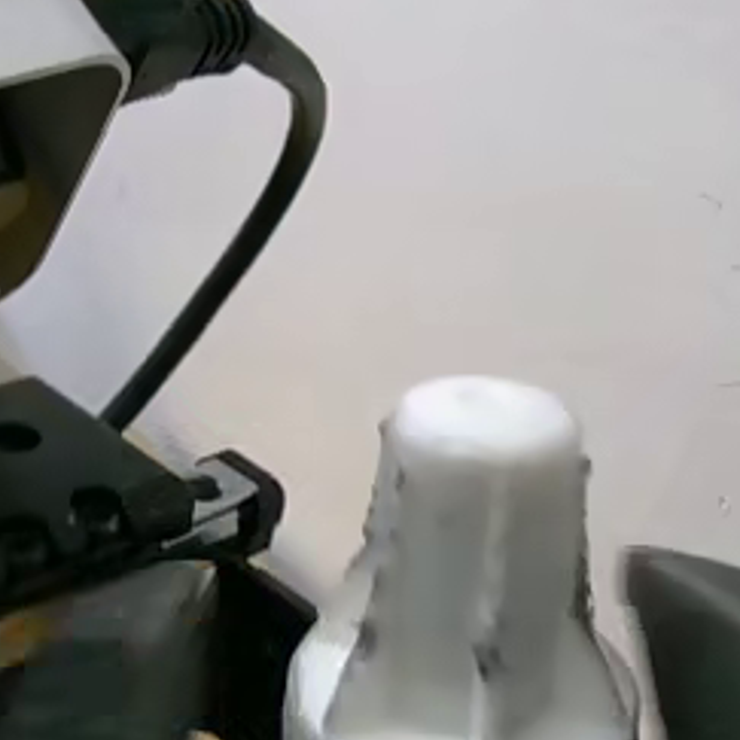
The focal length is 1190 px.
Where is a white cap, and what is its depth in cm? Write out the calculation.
Location: (455, 708)
Opposite edges: (290, 685), (631, 685)
Span in the image = 631 - 290 = 341 px
True span: about 2.5 cm
Distance from the camera = focal length * true span / span in the image = 1190 * 2.5 / 341 = 8.7 cm
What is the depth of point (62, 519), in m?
0.13
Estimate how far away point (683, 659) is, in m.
0.09
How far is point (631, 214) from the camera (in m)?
0.30
